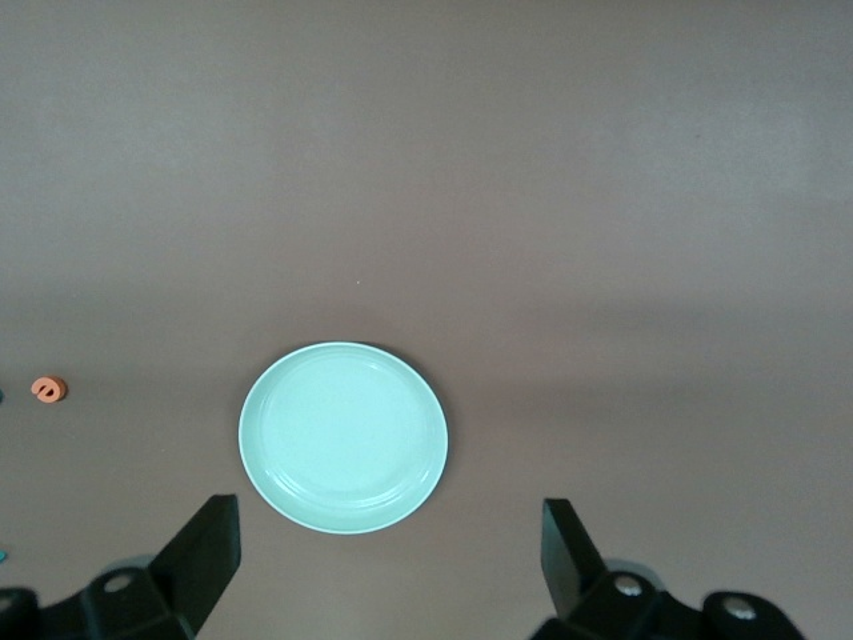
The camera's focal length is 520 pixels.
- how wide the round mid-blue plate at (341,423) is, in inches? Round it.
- 8 in
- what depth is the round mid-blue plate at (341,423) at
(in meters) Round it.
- 0.51 m
